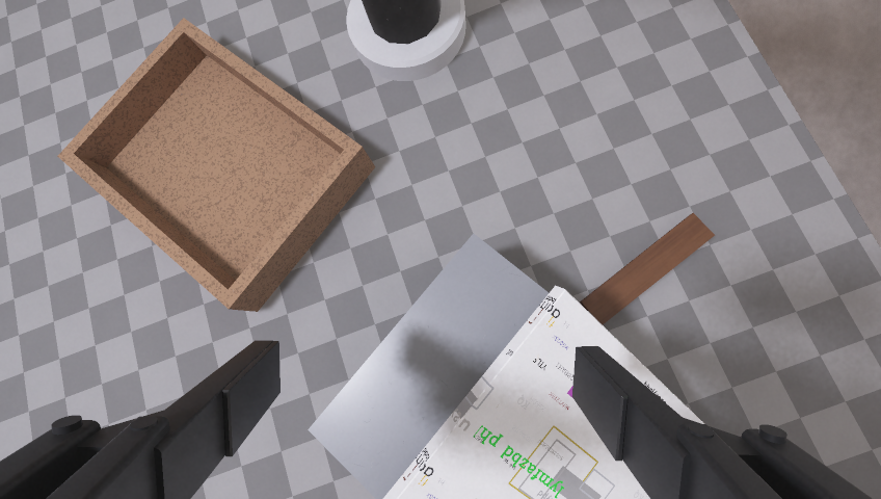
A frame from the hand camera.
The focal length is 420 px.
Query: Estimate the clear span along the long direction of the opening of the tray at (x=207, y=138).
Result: 15.9 centimeters
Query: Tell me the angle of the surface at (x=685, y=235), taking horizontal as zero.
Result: 0 deg
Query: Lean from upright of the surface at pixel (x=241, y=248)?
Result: 90 deg
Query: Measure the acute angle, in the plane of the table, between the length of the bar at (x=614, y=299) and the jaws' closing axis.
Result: 38 deg
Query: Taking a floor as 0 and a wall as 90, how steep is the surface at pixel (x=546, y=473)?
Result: 27 deg
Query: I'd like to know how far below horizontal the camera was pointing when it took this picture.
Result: 78 deg
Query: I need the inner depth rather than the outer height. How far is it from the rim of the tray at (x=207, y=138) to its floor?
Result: 2.7 centimeters
